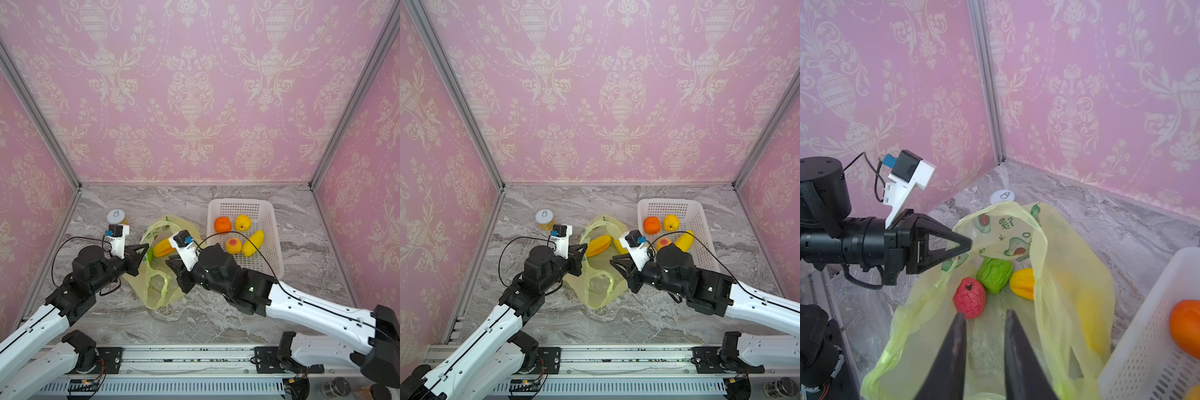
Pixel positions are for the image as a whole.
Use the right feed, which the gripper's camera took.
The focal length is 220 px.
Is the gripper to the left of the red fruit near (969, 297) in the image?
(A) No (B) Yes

A

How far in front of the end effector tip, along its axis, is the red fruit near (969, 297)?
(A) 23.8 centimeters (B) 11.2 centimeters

A

